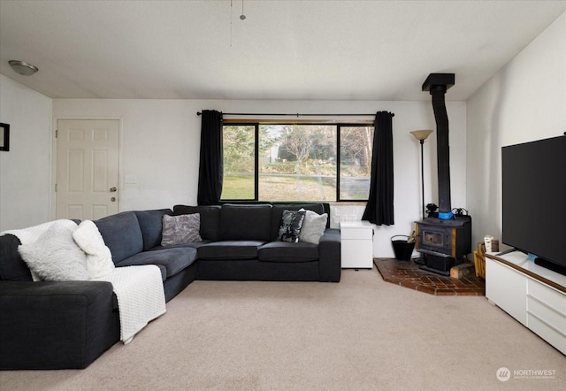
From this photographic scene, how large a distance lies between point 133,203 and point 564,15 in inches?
211

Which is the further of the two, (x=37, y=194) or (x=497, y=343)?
(x=37, y=194)

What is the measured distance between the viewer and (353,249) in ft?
12.1

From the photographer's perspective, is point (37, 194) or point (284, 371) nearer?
point (284, 371)

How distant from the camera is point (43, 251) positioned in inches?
71.9

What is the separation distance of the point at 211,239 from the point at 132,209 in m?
1.57

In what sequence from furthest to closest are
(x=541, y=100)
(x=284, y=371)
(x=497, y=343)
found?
(x=541, y=100) > (x=497, y=343) > (x=284, y=371)

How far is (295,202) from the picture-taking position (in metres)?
4.27

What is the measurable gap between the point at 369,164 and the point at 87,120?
448cm

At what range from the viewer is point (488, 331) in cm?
210

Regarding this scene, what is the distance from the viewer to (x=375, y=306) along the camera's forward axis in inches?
100

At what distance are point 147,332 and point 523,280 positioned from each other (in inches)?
116

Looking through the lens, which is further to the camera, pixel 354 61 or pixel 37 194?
pixel 37 194

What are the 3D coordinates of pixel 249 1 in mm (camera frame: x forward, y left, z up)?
(2064, 252, 1472)

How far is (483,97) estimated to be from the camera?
11.7 ft

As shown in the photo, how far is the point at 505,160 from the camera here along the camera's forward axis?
260 centimetres

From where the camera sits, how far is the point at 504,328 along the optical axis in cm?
214

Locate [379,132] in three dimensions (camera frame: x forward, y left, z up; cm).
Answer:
(407, -145, 95)

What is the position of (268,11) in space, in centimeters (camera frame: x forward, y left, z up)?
(217, 12, 147)

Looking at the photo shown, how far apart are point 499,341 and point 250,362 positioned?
1772 millimetres

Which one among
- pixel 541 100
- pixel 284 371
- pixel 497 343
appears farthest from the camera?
pixel 541 100

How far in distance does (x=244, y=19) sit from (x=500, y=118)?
3.05 metres

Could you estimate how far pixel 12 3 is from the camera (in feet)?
6.95
